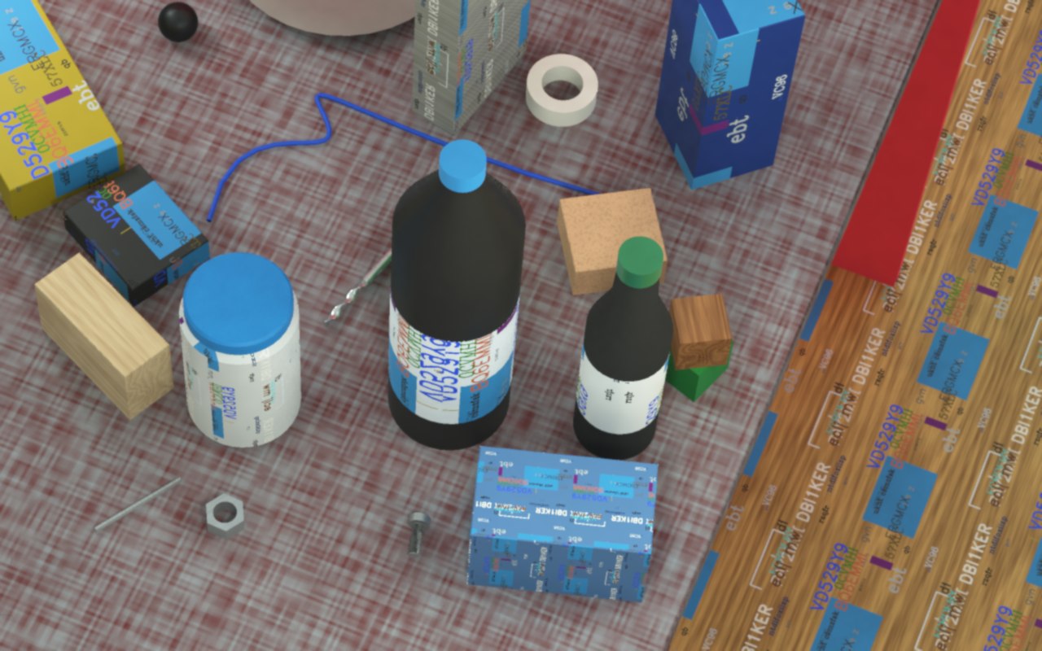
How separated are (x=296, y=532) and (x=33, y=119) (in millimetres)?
378

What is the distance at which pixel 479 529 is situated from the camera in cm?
208.6

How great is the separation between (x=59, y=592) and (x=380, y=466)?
0.24m

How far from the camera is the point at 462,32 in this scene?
2229 mm

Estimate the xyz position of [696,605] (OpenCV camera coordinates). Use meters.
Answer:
(0.172, 0.276, 3.030)

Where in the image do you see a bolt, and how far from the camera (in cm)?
(418, 528), 215.9 cm

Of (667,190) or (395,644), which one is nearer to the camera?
(395,644)

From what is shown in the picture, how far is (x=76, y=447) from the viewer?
2190 mm

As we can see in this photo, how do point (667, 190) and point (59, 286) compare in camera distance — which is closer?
point (59, 286)

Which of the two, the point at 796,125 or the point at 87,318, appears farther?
the point at 796,125

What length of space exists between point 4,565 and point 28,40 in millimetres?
419

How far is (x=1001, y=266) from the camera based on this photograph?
3247 mm

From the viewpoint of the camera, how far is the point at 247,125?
2336 mm

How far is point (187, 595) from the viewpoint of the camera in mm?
2136

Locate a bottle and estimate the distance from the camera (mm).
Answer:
(624,357), 2083 mm

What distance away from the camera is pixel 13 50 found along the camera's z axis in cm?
230.9

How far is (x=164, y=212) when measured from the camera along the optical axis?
7.425ft

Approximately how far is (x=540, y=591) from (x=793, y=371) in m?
1.06

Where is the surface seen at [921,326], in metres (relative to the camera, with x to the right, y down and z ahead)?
(0.416, 0.001, 3.205)
